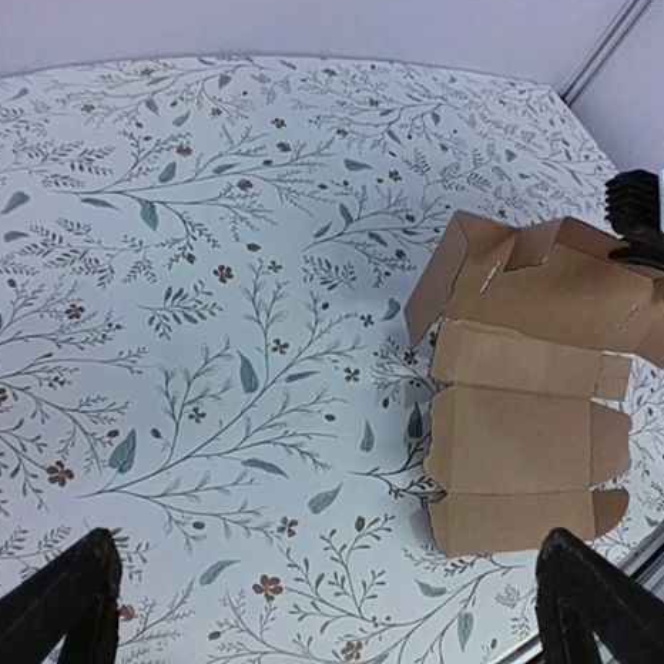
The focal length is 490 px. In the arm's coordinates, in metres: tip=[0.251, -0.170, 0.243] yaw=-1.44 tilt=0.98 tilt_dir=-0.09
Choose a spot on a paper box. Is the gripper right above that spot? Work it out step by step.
Paper box: pixel (542, 279)
Where the gripper would land: (218, 559)
Error right in the picture: about 0.220 m
Error up in the picture: about 0.202 m
Picture right, in the arm's axes = (cos(yaw), sin(yaw)) = (cos(-1.44), sin(-1.44)) = (0.130, -0.991)
Picture up, in the arm's axes = (-sin(yaw), cos(yaw)) = (0.991, 0.130)
Move = error right * picture right + error up * picture up = 0.220 * (0.130, -0.991) + 0.202 * (0.991, 0.130) = (0.229, -0.192) m
New position = tip + move = (0.251, -0.170) + (0.229, -0.192) = (0.480, -0.362) m
Length of the move = sqrt(0.229^2 + (-0.192)^2) = 0.299 m
Lined up (within 0.02 m)? 0.299 >= 0.02, so no
